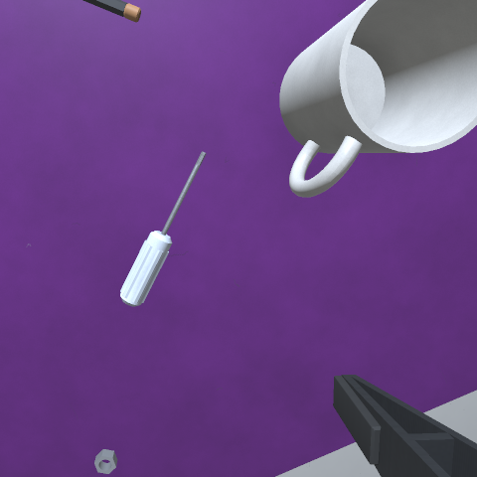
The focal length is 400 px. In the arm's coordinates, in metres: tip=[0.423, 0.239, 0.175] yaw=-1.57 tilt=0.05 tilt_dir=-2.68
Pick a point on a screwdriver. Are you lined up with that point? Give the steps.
Screwdriver: pixel (152, 254)
Where the gripper would land: (167, 231)
Offset right in the picture ≈ -0.011 m
Offset up in the picture ≈ -0.015 m
Picture right, in the arm's axes = (cos(yaw), sin(yaw)) = (cos(-1.57), sin(-1.57)) = (0.001, -1.000)
Picture up, in the arm's axes = (-sin(yaw), cos(yaw)) = (1.000, 0.001)
Move = offset right × picture right + offset up × picture up = -0.011 × (0.001, -1.000) + (-0.015) × (1.000, 0.001) = (-0.015, 0.011) m
New position = tip + move = (0.423, 0.239) + (-0.015, 0.011) = (0.408, 0.250) m
Length of the move = √((-0.015)² + 0.011²) = 0.019 m
Lined up (within 0.02 m)? 0.019 < 0.02, so yes
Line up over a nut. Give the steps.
Nut: pixel (105, 466)
Where the gripper would land: (167, 231)
Offset right in the picture ≈ -0.060 m
Offset up in the picture ≈ -0.202 m
Picture right, in the arm's axes = (cos(yaw), sin(yaw)) = (cos(-1.57), sin(-1.57)) = (0.001, -1.000)
Picture up, in the arm's axes = (-sin(yaw), cos(yaw)) = (1.000, 0.001)
Move = offset right × picture right + offset up × picture up = -0.060 × (0.001, -1.000) + (-0.202) × (1.000, 0.001) = (-0.202, 0.060) m
New position = tip + move = (0.423, 0.239) + (-0.202, 0.060) = (0.221, 0.299) m
Length of the move = √((-0.202)² + 0.060²) = 0.211 m
Lined up before the move (within 0.02 m)? 0.211 ≥ 0.02, so no
